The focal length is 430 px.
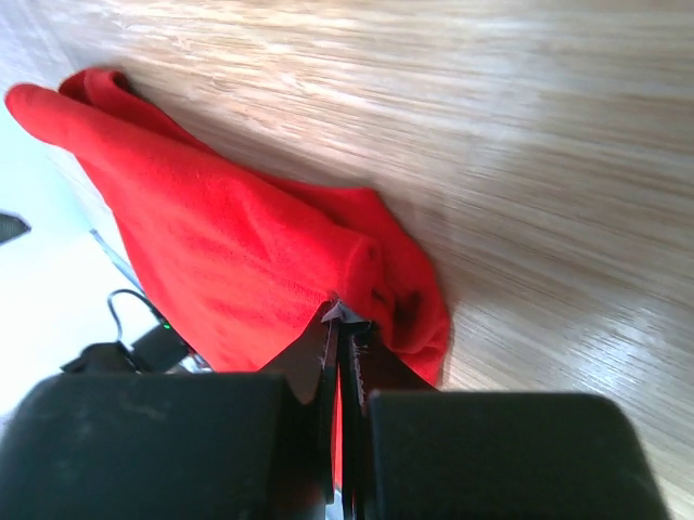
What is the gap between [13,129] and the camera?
0.617 meters

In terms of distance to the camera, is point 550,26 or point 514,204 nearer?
point 550,26

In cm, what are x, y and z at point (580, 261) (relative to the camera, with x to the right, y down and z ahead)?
(4.6, 0.0, 8.3)

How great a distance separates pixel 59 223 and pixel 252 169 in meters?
0.723

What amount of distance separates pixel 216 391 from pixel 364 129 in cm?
8.4

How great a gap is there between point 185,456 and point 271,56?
0.107 m

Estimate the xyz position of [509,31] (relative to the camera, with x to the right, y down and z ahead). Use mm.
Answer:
(26, -36, 67)

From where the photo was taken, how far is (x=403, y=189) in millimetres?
108

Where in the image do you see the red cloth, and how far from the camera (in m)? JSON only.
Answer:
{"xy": [315, 270], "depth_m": 0.121}

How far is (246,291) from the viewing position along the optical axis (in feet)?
0.599

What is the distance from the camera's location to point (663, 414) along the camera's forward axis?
92mm

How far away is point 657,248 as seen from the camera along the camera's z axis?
0.071m

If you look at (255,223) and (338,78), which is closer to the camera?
(338,78)

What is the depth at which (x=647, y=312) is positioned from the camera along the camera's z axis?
0.079 m

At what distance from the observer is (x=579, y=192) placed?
75 mm

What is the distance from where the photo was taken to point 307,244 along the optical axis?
0.389 feet

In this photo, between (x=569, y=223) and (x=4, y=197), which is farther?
(x=4, y=197)

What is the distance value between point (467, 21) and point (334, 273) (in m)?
0.066
